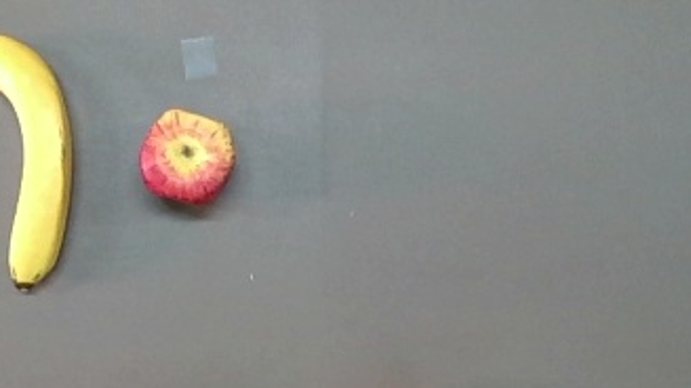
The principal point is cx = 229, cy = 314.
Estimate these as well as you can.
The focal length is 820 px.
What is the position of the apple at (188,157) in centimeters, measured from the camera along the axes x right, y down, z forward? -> (-2.8, -10.7, 55.4)
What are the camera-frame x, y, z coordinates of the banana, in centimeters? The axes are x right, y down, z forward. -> (-16.0, -17.9, 57.9)
